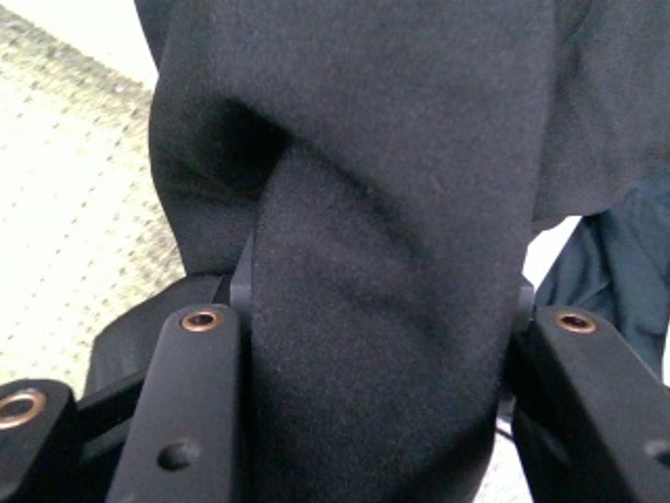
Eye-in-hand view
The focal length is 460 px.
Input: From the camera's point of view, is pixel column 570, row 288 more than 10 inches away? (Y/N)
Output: Y.
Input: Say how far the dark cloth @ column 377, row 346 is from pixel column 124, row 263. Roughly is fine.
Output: 12 inches.
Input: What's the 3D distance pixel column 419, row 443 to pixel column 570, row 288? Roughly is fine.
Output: 14 inches.
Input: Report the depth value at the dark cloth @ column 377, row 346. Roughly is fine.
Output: 3 inches.
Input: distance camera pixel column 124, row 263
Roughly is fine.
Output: 13 inches.
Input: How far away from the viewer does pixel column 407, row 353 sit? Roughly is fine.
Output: 3 inches.
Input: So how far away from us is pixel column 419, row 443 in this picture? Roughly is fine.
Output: 3 inches.
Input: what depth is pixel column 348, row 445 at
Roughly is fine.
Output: 3 inches.
